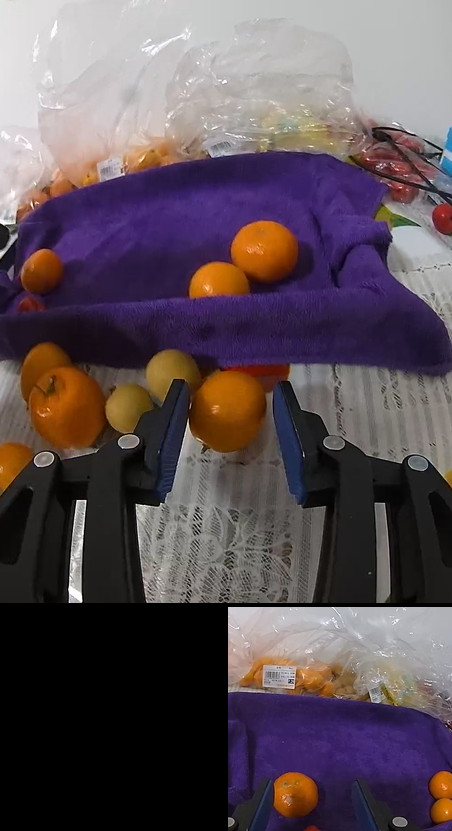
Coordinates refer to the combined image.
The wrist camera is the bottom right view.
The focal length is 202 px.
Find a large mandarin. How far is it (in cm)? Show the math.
Pixel: (295, 799)
Opposite edges: (295, 818), (296, 772)
Span in pixels = sqrt((296 - 295)^2 + (818 - 772)^2) = 46 px
Real span: about 4.0 cm
Depth = focal length * real span / span in pixels = 202 * 4.0 / 46 = 17.6 cm
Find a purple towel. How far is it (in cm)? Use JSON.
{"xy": [333, 734], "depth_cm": 27.4}
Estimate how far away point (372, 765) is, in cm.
24.5
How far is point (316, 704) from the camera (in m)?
0.27
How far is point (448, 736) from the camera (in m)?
0.28
